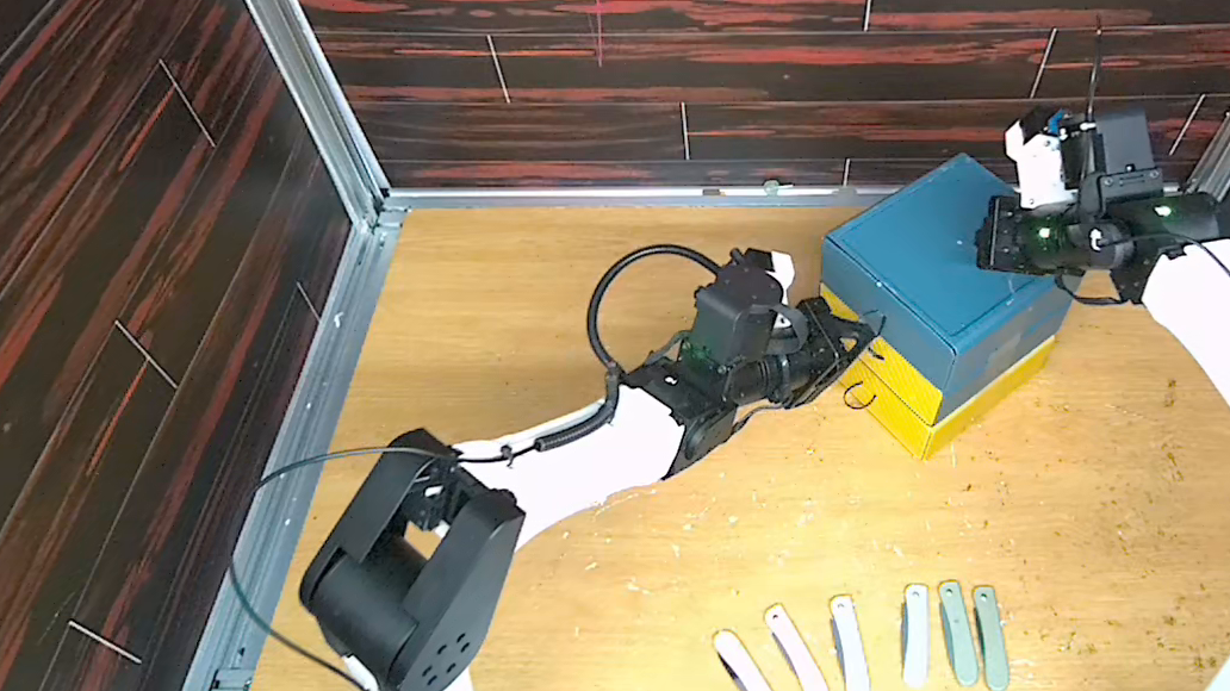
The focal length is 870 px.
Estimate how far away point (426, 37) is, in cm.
106.1
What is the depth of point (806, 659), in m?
0.840
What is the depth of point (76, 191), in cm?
72.9
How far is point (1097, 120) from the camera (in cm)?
65.4
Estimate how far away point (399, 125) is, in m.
1.169
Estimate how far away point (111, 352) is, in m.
0.769
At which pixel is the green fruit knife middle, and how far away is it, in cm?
(954, 620), 85.9 cm
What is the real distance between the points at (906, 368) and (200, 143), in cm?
75.5
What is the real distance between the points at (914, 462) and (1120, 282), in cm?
40.4
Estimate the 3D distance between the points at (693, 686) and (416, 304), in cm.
61.2
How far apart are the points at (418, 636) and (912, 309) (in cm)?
52.0
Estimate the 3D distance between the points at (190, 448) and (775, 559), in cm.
60.4
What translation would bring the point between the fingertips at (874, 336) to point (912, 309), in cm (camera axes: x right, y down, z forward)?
3.2, -2.8, -2.6
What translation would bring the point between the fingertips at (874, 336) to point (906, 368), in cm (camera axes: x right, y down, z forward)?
3.6, 3.4, 2.3
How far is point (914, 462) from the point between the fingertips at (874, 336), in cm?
19.7
